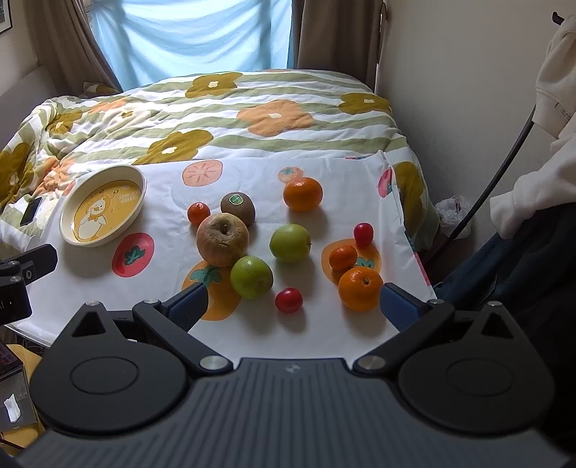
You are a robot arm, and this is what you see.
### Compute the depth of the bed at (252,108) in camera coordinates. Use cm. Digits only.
101.5

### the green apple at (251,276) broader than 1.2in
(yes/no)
yes

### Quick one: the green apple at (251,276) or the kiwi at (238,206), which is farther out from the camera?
kiwi

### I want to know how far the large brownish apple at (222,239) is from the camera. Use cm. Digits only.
33.0

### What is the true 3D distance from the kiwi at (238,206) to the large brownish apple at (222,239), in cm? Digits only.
8.0

